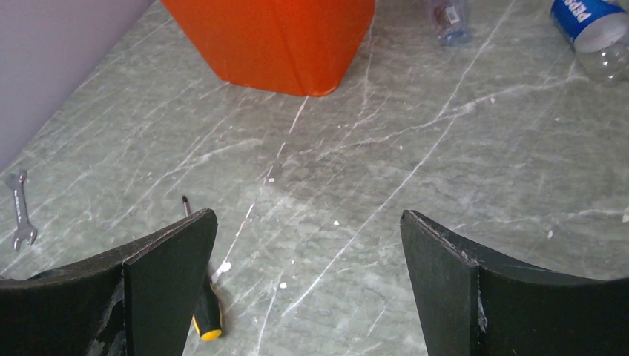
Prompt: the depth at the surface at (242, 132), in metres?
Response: About 0.494 m.

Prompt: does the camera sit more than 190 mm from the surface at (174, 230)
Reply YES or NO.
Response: NO

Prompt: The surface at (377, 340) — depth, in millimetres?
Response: 319 mm from the camera.

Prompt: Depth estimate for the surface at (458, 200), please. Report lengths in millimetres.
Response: Roughly 371 mm.

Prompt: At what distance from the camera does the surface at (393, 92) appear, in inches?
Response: Roughly 18.5 in from the viewpoint.

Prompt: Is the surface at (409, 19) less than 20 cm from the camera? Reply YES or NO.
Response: NO

